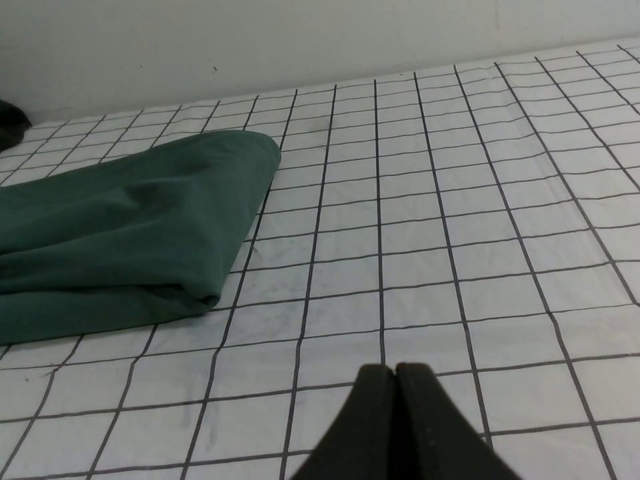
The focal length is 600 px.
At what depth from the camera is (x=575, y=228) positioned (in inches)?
15.79

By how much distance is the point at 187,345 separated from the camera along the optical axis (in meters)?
0.376

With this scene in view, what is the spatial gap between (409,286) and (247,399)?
0.124 meters

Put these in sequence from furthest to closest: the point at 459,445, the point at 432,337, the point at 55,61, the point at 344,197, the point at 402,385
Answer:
the point at 55,61, the point at 344,197, the point at 432,337, the point at 402,385, the point at 459,445

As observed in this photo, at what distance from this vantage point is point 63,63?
763mm

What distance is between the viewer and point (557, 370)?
0.298 m

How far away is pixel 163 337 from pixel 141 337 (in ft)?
0.047

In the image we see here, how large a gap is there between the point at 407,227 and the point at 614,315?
0.162m

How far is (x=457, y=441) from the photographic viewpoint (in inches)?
3.26

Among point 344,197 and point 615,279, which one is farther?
point 344,197

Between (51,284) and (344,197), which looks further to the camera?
(344,197)

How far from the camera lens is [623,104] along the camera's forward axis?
0.559 metres

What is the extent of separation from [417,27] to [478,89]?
0.387 feet

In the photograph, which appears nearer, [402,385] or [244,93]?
[402,385]

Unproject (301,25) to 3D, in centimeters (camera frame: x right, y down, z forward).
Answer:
(-2.1, -25.1, 71.9)

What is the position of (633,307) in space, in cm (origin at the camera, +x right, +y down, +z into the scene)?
(17.5, 3.8, 32.5)

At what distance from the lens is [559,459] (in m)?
0.256

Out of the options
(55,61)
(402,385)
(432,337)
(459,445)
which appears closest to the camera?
(459,445)

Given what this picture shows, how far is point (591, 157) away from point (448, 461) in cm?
46.3

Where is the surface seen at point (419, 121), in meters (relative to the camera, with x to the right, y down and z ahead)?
(0.101, -0.122, 0.612)

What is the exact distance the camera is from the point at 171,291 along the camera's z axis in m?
0.383

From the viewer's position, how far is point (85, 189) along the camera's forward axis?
1.669ft

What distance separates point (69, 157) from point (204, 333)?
0.388 metres
